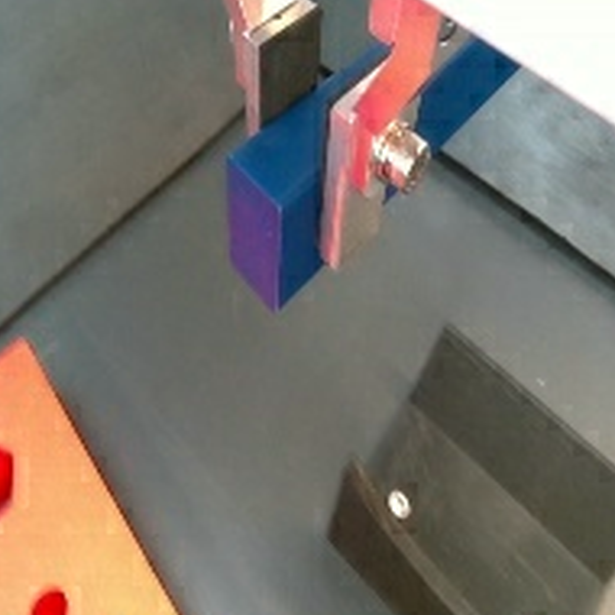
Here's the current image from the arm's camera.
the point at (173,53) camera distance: 36.0 cm
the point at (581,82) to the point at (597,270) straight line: 33.7 cm
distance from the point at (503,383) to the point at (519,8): 22.9 cm
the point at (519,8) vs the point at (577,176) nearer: the point at (519,8)
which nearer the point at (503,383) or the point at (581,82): the point at (581,82)
